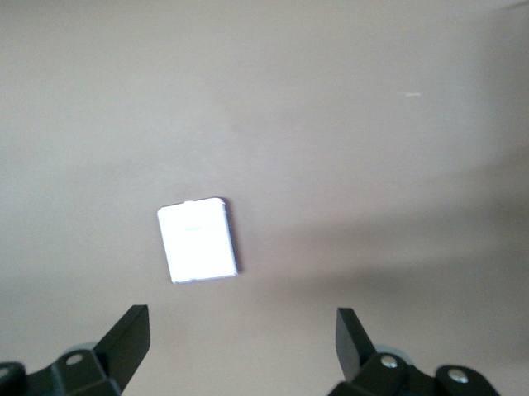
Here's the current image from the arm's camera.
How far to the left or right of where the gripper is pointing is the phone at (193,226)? left by 6.9 centimeters
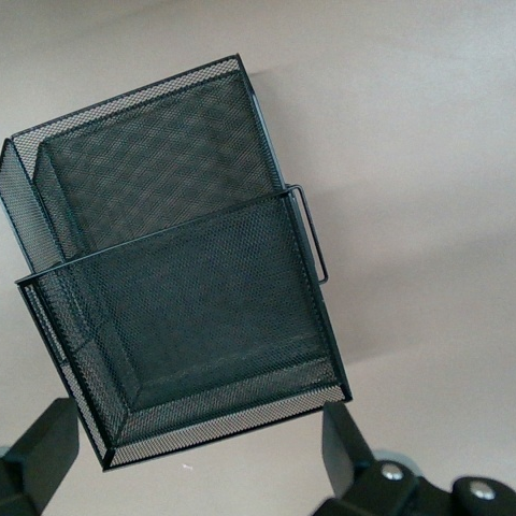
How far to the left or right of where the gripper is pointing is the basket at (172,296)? left by 5.8 centimeters
